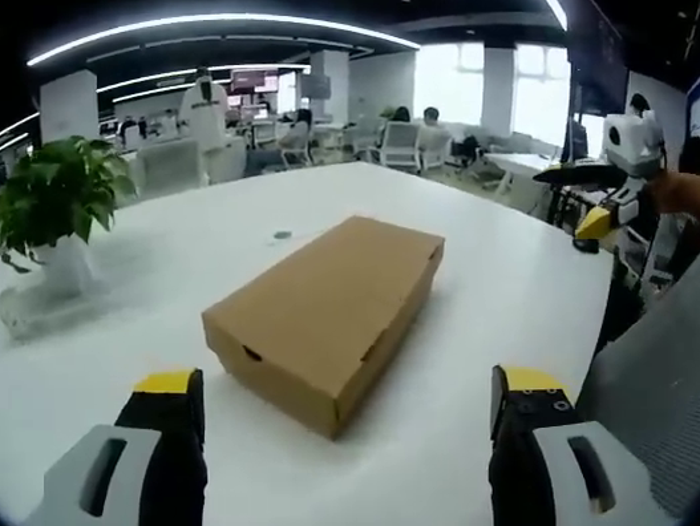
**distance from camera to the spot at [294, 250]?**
0.54 m

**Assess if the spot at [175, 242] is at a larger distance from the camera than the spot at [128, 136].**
no

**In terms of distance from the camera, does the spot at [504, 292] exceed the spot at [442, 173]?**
no

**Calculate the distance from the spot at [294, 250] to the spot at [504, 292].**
0.39 m

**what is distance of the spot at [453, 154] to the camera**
4.44 m

